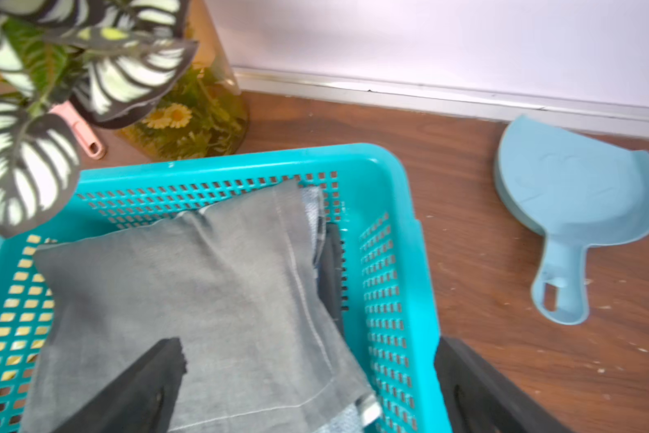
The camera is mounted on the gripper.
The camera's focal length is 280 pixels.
How far does the dustpan @ (573, 207) sit to either side of the jaws? [centimetres] Just the number. Count right as positive.
Answer:
28.3
Distance of the dustpan @ (573, 207) from the lens? [centimetres] Just the number.
Answer:
27.6
